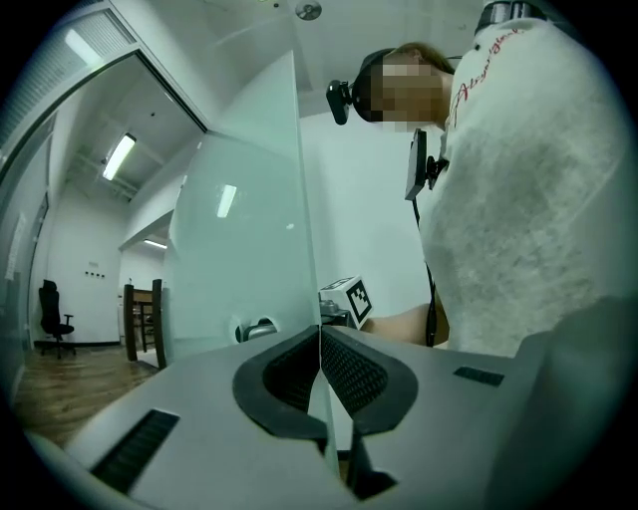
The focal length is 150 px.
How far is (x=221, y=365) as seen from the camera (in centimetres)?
5.4

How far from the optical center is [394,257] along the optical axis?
723mm

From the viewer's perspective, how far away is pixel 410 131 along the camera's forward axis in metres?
0.83

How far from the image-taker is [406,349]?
6.5 cm

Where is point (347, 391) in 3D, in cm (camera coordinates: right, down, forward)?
(1.7, 8.3, 7.0)

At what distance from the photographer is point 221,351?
6.5 centimetres

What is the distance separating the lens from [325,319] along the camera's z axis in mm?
191

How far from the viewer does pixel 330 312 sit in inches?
7.66

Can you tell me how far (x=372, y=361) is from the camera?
0.06 meters

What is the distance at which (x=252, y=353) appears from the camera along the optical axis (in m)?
0.07
